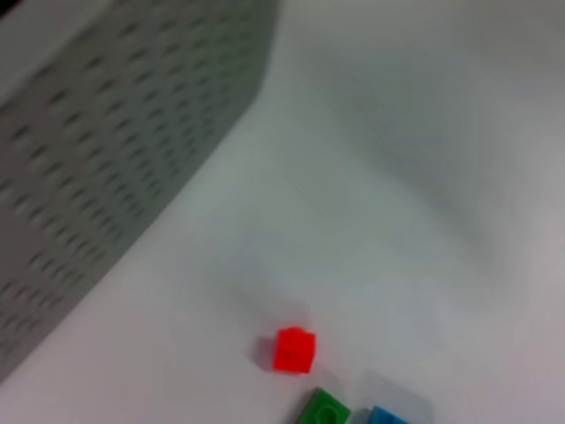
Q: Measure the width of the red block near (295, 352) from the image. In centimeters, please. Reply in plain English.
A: About 1.6 centimeters across.
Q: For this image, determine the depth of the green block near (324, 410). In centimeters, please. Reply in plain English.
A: Roughly 21.8 centimeters from the viewpoint.
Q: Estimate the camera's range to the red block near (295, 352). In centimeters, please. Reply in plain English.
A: The red block near (295, 352) sits about 21.7 centimeters away.
